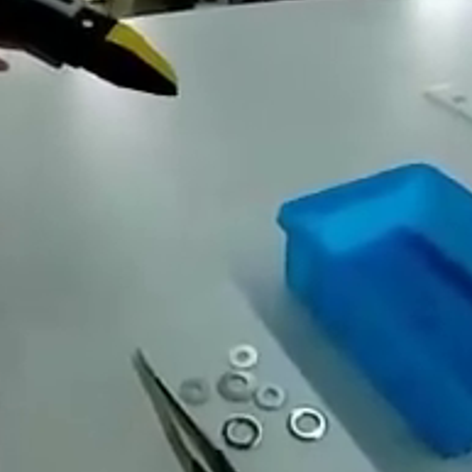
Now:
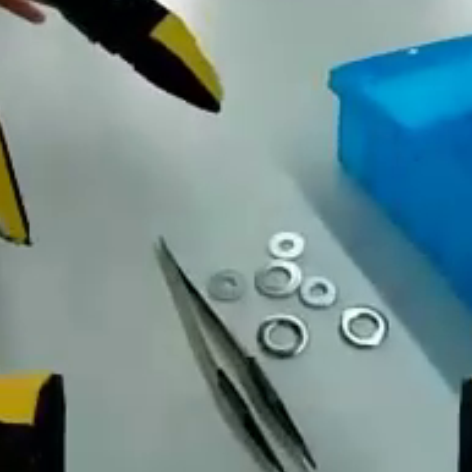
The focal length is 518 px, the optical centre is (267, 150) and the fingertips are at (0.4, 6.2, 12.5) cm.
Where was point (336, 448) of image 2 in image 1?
out of view
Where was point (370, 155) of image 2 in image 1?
[312, 278]
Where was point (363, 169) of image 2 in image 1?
[306, 290]
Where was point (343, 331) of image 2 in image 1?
[291, 427]
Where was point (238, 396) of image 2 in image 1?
out of view
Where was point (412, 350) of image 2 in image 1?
[347, 443]
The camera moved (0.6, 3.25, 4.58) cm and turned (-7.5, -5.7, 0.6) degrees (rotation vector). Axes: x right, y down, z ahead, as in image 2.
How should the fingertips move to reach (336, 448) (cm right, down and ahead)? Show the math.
Match in image 1: out of view, so can't triangulate
Depth ~ 15.0 cm
Right of the camera ~ 2.3 cm
Down from the camera ~ 9.9 cm
From the fingertips = (right, down, depth) - fingertips = (2.3, 9.9, 15.0) - (0.4, 6.2, 12.5) = (1.9, 3.7, 2.5) cm
Is that point where the fingertips would close? no
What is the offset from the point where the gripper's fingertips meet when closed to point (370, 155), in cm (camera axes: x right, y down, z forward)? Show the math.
Match in image 1: (312, 278)
Lens distortion: too large to triangulate
Depth ~ 23.6 cm
Right of the camera = (x - centre x) * depth / focal length = (370 - 267) * 23.6 / 518 = 4.7 cm
Down from the camera = (y - centre y) * depth / focal length = (155 - 150) * 23.6 / 518 = 0.2 cm
From the fingertips = (right, down, depth) - fingertips = (4.7, 0.2, 23.6) - (0.4, 6.2, 12.5) = (4.3, -6.0, 11.1) cm
Is that point where the fingertips would close? no
